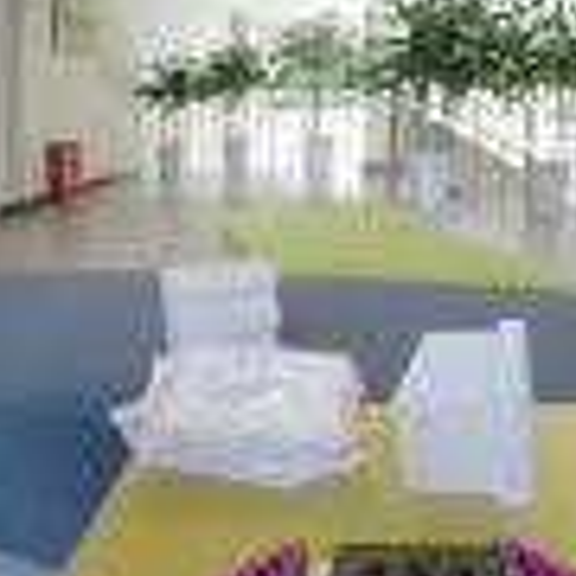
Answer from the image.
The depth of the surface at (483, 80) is 3.50 m.
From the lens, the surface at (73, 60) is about 4.98 m away.
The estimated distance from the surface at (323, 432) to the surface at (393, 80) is 3.80 m.
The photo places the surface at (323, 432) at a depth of 0.31 m.
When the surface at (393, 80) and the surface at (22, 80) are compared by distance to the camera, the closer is the surface at (393, 80).
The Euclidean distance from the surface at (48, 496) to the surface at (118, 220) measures 3.59 m.
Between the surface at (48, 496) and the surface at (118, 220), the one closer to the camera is the surface at (48, 496).
